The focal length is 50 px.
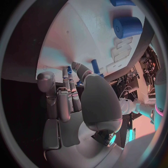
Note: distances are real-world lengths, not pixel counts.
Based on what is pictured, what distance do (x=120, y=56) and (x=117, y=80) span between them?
1633 millimetres

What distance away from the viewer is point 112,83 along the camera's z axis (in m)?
1.569

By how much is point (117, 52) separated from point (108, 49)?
0.032 metres

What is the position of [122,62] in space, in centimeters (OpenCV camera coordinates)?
(20.6, -8.9, 18.3)

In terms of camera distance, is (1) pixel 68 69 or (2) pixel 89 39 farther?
(1) pixel 68 69

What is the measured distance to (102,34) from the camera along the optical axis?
75 mm

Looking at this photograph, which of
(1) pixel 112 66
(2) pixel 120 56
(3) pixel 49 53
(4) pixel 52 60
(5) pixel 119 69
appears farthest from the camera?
(5) pixel 119 69

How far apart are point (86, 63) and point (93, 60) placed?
3.1 cm

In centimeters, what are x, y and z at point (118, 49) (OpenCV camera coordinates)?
(10.4, -7.9, 10.0)

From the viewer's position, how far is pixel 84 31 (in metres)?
0.066

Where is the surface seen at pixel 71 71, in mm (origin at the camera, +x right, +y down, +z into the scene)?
(-30, -27, 128)

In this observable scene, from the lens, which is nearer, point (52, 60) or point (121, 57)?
point (52, 60)

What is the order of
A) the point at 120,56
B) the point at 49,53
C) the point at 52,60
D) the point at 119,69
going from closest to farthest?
1. the point at 49,53
2. the point at 52,60
3. the point at 120,56
4. the point at 119,69

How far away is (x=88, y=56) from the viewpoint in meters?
0.129

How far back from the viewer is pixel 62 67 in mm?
136

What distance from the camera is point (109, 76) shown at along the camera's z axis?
0.406 metres

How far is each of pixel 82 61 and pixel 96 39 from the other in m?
0.067

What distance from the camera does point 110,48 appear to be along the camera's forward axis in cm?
11.0

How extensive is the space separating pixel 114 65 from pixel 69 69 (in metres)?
0.206

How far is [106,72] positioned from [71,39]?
0.262 metres

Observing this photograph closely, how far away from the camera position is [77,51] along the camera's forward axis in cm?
10.5

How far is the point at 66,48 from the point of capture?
0.087m
